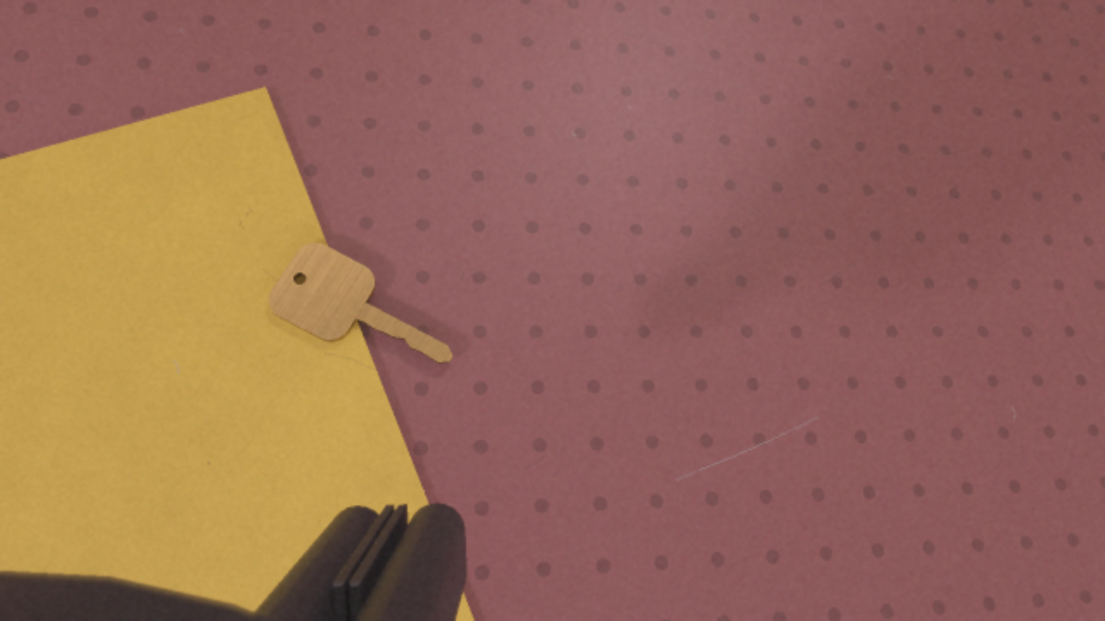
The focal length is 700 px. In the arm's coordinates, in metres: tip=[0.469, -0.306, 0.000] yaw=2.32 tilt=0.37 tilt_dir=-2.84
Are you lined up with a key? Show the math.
Key: at (340, 301)
Where the gripper would land: (413, 534)
Error right in the image ≈ -0.024 m
Error up in the image ≈ 0.071 m
Image right, in the arm's axes = (cos(yaw), sin(yaw)) = (cos(2.32), sin(2.32)) = (-0.681, 0.732)
Image up, in the arm's axes = (-sin(yaw), cos(yaw)) = (-0.732, -0.681)
Move = error right · image right + error up · image up = -0.024 · (-0.681, 0.732) + 0.071 · (-0.732, -0.681) = (-0.036, -0.066) m
Target = tip + move = (0.469, -0.306) + (-0.036, -0.066) = (0.433, -0.372) m
Distance to move = √((-0.036)² + (-0.066)²) = 0.075 m
Lined up (within 0.02 m)? 0.075 ≥ 0.02, so no
